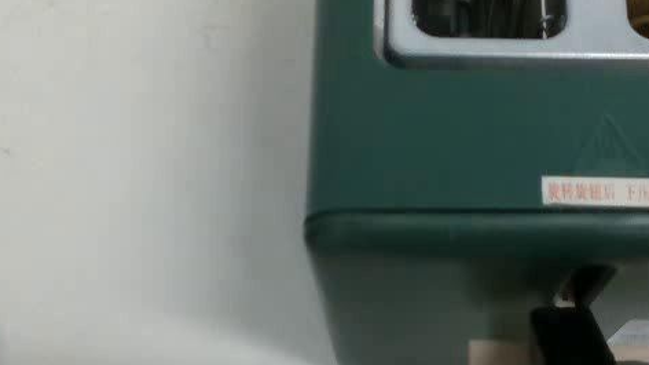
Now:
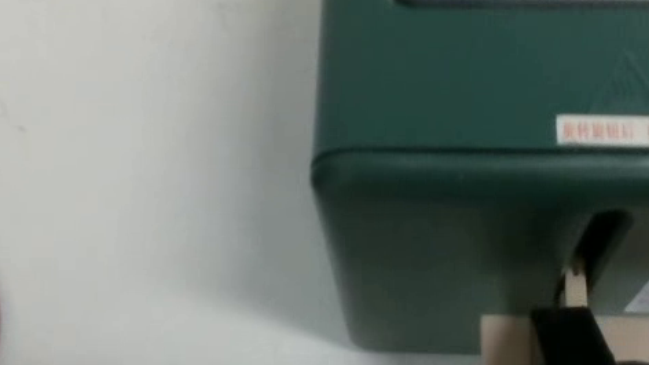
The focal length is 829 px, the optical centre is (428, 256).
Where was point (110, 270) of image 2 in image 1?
[100, 294]
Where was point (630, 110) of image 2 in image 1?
[612, 171]
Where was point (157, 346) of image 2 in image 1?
out of view
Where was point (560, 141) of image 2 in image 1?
[545, 201]
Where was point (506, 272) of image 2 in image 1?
[493, 312]
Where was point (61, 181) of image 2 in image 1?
[49, 204]
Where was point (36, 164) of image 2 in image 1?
[24, 188]
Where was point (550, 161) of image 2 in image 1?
[536, 220]
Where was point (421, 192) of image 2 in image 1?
[411, 249]
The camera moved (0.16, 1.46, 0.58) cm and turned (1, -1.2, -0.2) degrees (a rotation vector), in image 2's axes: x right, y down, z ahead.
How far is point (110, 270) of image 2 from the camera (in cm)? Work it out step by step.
In image 1: (100, 294)
Lens distortion: small
With the camera's turn undone = (100, 294) rotated by (-1, 1.2, 0.2) degrees = (119, 307)
Shift in y = 307 - 270 = 37 px
Pixels from centre = 307 - 256 = 51 px
Depth = (focal length * move down - pixels from centre * move ahead) / shift = (829 * 1.46 - 51 * 0.58) / 37 = (1210.34 - 29.58) / 37 = 1180.76 / 37 = 31.9 cm
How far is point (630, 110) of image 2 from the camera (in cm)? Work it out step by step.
In image 1: (612, 171)
Lens distortion: small
With the camera's turn undone = (612, 171) rotated by (-1, 1.2, 0.2) degrees = (630, 186)
Shift in y = 186 - 110 = 76 px
Pixels from centre = 186 - 256 = -70 px
Depth = (focal length * move down - pixels from centre * move ahead) / shift = (829 * 1.46 - (-70) * 0.58) / 76 = (1210.34 - (-40.6)) / 76 = 1250.94 / 76 = 16.5 cm
